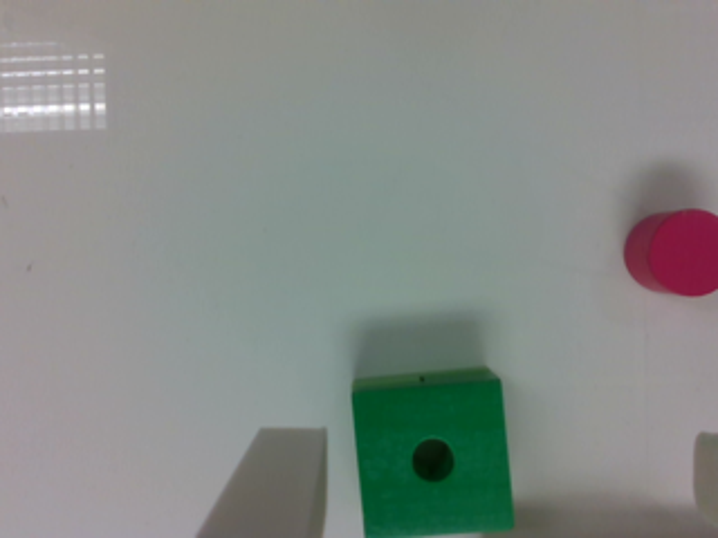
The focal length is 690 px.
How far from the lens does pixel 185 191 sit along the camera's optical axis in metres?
0.298

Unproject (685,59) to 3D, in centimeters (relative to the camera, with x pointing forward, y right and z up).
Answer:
(29.3, 13.7, 8.8)

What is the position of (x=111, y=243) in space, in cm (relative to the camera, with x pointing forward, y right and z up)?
(29.9, -10.8, 1.0)

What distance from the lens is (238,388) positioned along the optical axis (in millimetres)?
301

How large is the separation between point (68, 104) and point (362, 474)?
19.8 cm

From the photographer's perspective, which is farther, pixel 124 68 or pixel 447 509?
pixel 124 68

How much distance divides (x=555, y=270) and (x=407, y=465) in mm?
104

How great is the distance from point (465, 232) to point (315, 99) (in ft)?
0.282

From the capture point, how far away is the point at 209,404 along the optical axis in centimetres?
30.1

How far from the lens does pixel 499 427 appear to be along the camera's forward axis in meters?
0.273

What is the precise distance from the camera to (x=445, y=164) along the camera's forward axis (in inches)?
11.66

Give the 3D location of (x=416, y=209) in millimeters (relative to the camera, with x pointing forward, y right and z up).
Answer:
(297, 24, 25)

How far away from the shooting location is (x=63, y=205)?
298mm

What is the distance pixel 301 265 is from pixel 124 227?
0.078 meters

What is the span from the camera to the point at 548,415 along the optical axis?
0.300 meters

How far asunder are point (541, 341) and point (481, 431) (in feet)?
0.170

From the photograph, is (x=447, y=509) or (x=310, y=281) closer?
(x=447, y=509)

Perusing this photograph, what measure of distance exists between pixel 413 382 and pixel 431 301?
0.123 feet

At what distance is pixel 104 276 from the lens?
0.299 m

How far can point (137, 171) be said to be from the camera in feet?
0.976
